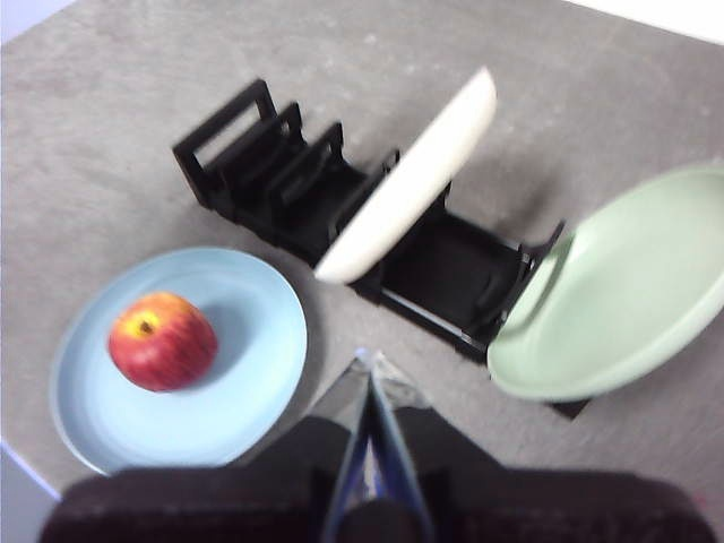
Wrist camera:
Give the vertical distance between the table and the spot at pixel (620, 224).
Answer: It's 67 mm up.
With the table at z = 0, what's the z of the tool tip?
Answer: The tips are 267 mm up.
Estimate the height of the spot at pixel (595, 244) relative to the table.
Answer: Its height is 47 mm.
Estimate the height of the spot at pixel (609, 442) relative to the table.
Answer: It's 0 mm up.
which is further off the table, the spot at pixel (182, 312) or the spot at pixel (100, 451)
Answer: The spot at pixel (182, 312) is higher.
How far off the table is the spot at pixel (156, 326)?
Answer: It's 69 mm up.
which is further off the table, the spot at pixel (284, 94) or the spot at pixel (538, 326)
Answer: It's the spot at pixel (538, 326).
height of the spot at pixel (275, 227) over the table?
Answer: Its height is 21 mm.
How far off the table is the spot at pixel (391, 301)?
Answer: It's 16 mm up.
